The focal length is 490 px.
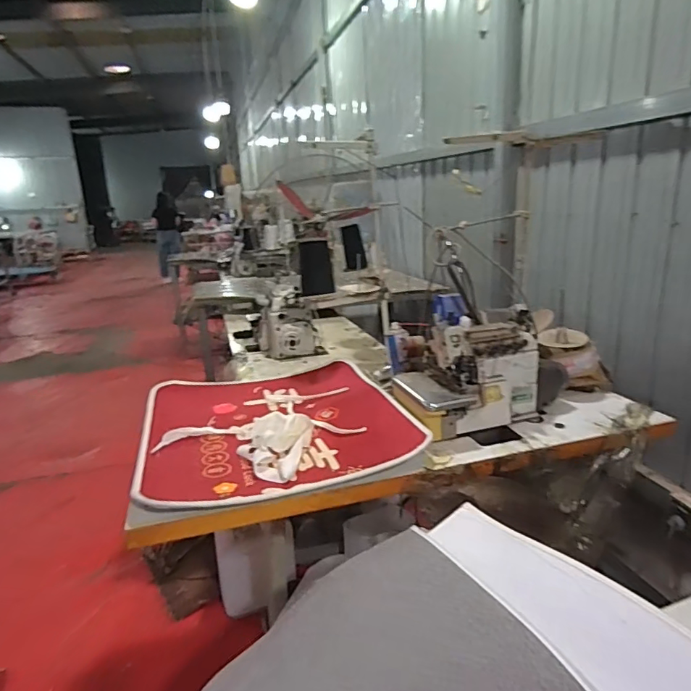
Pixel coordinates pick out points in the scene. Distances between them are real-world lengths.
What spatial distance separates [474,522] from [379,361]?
0.885 metres

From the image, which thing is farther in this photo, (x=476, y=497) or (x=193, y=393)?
(x=193, y=393)

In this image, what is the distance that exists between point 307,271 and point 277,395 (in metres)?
0.379

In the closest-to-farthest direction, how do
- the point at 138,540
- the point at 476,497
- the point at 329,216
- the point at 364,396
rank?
1. the point at 138,540
2. the point at 476,497
3. the point at 364,396
4. the point at 329,216

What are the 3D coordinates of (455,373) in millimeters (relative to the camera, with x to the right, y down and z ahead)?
(246, 63, 1107)

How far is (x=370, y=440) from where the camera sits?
1.049 m

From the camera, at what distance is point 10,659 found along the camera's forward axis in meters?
1.449

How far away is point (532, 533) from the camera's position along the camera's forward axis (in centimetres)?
109.4

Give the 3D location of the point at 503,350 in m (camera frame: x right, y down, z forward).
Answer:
(0.360, 0.012, 1.122)

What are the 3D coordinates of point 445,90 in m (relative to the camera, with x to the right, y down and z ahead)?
(0.459, -1.167, 2.257)

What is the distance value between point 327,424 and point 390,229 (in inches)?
32.80

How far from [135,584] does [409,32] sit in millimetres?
2743

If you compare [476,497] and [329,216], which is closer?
[476,497]

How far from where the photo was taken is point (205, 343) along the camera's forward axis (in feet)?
8.987

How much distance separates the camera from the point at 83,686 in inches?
53.37

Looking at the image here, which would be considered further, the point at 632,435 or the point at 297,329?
the point at 297,329

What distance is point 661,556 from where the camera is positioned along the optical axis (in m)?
1.441

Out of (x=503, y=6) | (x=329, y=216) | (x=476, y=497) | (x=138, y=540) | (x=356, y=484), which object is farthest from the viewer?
(x=329, y=216)

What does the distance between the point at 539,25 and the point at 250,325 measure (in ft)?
4.714

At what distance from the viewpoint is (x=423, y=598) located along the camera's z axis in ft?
2.082

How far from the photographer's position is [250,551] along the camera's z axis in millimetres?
1494

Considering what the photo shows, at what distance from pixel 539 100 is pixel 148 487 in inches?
64.52

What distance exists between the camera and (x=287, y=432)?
1.042 m
